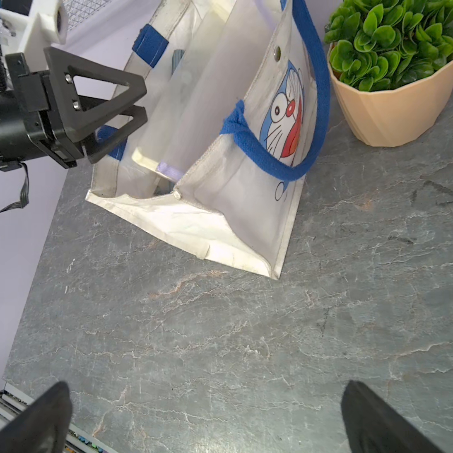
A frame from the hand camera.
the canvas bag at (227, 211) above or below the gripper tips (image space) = above
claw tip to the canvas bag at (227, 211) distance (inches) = 8.0
